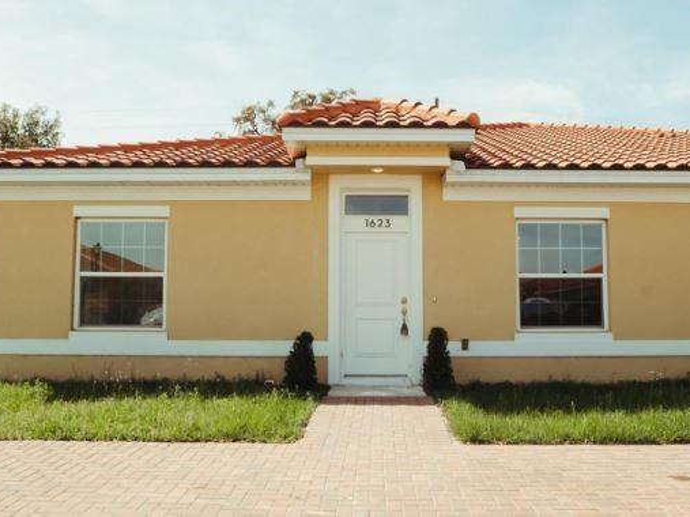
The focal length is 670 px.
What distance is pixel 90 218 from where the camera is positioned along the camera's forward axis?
10218mm

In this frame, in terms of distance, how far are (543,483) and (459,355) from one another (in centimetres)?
456

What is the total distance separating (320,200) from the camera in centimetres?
986

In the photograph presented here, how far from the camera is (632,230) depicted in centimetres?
974

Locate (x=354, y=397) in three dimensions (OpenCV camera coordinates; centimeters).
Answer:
(13, 180, 868)

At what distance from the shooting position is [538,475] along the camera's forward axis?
17.2ft

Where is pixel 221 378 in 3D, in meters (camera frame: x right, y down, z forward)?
(-1.75, 1.71, 9.68)

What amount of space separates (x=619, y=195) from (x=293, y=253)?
491cm

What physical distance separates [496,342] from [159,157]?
5718mm

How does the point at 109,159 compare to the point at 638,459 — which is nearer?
the point at 638,459

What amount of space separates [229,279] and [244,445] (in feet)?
12.9

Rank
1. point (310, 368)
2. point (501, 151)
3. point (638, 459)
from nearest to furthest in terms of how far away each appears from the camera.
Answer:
point (638, 459)
point (310, 368)
point (501, 151)

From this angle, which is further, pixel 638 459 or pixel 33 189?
pixel 33 189

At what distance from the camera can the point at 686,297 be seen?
9.68 metres

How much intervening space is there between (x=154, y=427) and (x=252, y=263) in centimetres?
352

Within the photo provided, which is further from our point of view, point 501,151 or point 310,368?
point 501,151

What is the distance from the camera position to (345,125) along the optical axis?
910cm

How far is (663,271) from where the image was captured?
9714 mm

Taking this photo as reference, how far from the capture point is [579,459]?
573cm

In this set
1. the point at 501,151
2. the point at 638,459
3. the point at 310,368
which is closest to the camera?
the point at 638,459

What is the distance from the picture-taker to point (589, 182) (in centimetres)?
948

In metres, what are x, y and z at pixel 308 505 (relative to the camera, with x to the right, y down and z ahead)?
(-0.25, 1.71, 4.69)

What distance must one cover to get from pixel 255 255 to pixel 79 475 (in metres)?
4.87
